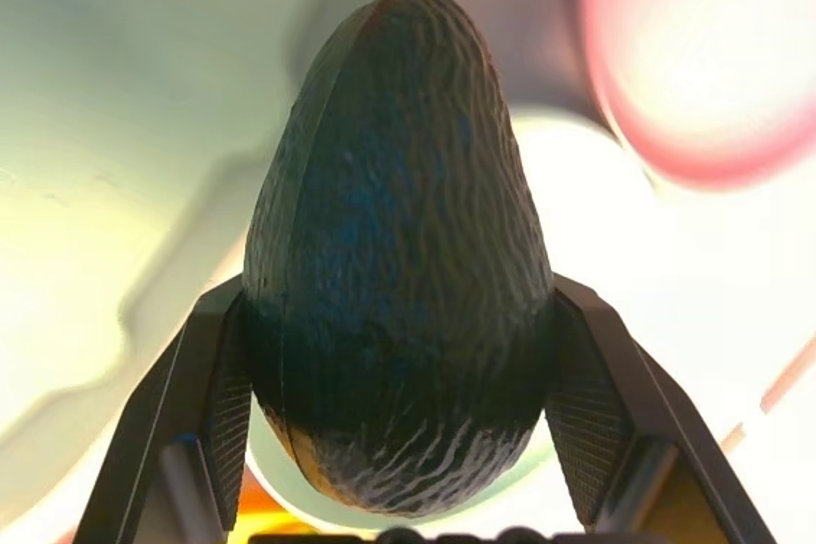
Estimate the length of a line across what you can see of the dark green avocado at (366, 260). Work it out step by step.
True span ≈ 5.4 cm
Edge pixels: (244, 290), (536, 220)
Span in the image = √((536 − 244)² + (290 − 220)²) = 300 px
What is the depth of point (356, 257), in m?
0.091
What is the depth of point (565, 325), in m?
0.106
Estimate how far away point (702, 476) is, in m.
0.073
